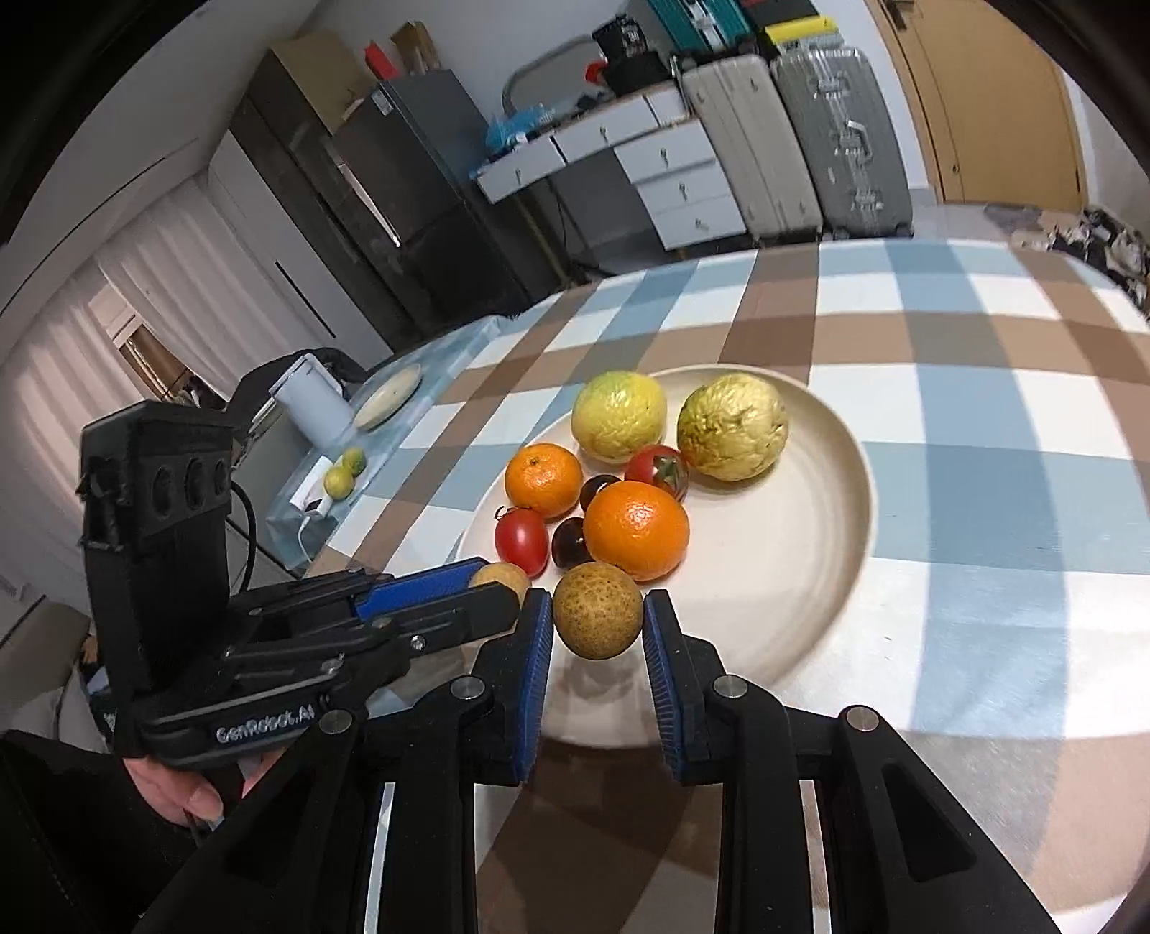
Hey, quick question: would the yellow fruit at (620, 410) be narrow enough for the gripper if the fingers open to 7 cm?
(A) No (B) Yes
(B)
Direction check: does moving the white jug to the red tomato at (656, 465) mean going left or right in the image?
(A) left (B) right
(B)
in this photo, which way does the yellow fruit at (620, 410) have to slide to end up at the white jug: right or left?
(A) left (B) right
(A)
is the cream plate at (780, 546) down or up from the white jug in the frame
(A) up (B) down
(B)
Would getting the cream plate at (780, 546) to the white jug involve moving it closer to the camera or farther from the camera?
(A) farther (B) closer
(A)
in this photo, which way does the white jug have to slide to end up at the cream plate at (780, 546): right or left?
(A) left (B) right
(B)
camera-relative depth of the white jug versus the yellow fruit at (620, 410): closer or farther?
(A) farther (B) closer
(A)
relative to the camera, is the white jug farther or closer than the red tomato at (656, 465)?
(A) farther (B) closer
(A)
